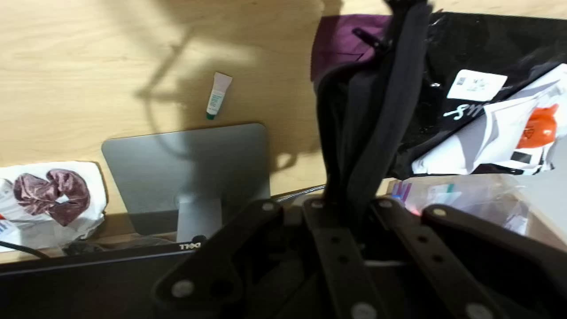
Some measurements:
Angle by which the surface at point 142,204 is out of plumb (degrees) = 89 deg
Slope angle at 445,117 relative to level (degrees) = 8 deg
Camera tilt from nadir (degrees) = 37 deg
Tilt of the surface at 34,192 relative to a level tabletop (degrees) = 19 deg
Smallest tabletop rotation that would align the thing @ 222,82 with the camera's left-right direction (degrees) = 70 deg
